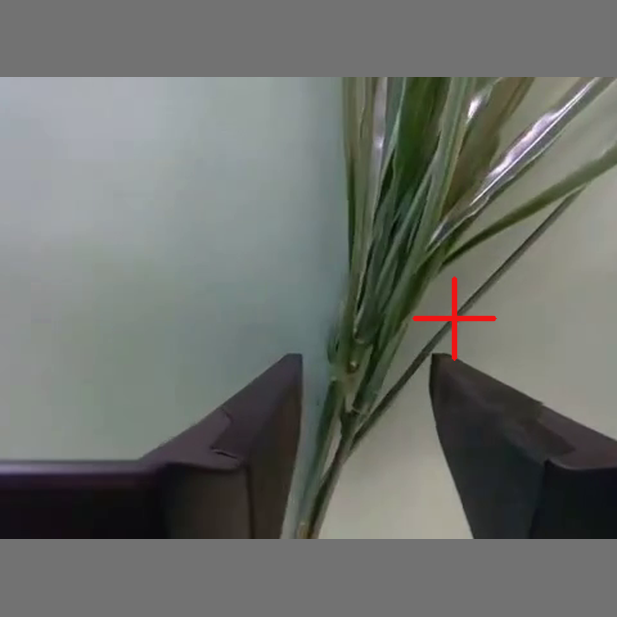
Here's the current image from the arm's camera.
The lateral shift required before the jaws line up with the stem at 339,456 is 1.0cm to the left.
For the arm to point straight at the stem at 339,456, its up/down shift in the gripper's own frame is 2.4cm down.
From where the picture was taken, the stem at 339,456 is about 11.5cm away.
